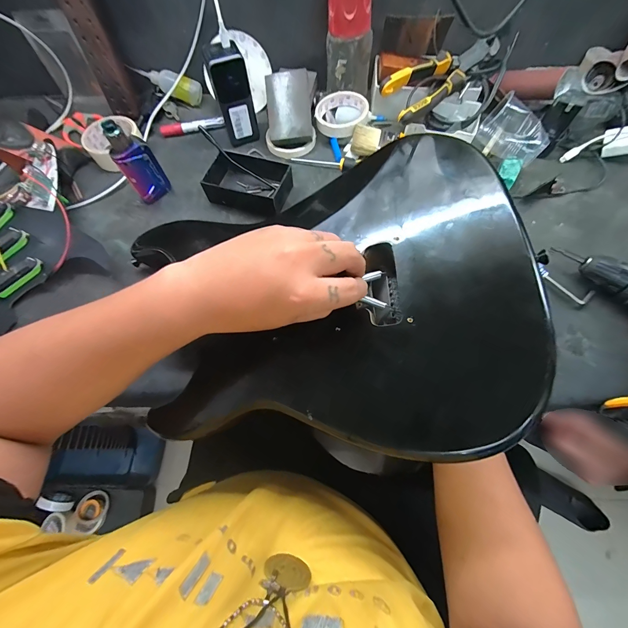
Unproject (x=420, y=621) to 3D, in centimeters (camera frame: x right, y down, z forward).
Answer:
(8.9, 25.7, 24.6)

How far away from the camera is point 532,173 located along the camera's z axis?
490mm

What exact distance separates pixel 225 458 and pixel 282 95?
2.035 ft

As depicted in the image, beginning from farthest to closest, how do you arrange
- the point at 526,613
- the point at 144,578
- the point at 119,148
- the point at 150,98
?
the point at 150,98
the point at 119,148
the point at 526,613
the point at 144,578

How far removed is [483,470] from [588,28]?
2.410ft

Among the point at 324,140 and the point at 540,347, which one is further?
the point at 324,140

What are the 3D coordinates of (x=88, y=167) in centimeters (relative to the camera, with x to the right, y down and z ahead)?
(-40.0, -26.0, 52.3)

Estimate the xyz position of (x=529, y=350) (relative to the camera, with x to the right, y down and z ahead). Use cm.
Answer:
(16.0, 2.7, 21.9)

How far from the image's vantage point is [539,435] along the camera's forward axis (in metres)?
1.001

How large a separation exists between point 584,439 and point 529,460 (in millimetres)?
579

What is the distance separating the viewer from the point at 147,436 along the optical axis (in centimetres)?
103.6

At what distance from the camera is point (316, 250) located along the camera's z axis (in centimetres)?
21.5

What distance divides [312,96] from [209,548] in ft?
2.228

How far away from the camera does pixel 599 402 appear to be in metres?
0.344

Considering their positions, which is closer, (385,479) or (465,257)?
(465,257)

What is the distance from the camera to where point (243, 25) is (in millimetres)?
479

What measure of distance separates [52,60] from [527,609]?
99.6 centimetres

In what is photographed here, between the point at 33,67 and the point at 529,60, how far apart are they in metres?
1.007

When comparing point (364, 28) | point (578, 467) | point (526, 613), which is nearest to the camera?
point (526, 613)

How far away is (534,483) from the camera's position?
0.522 m

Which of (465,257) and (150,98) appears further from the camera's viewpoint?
(150,98)

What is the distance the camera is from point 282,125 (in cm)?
49.8

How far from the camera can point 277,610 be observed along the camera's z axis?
0.755ft
